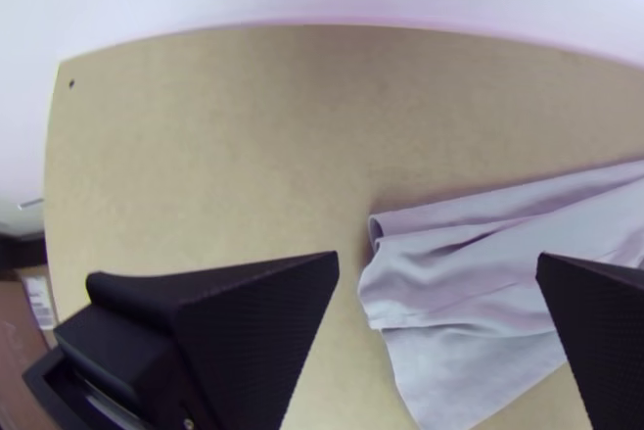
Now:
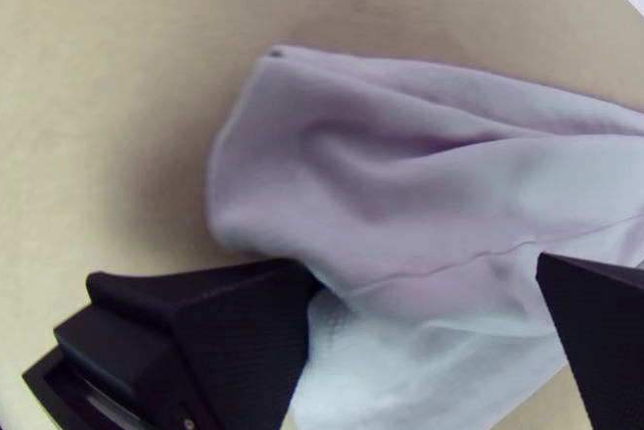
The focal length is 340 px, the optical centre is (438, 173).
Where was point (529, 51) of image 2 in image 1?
[512, 161]
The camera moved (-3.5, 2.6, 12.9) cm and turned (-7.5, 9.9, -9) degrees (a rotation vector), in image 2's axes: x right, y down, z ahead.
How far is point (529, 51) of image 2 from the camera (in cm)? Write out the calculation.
Same point in image 1: (512, 161)
Lens distortion: too large to triangulate
Depth by eye ≈ 18.8 cm
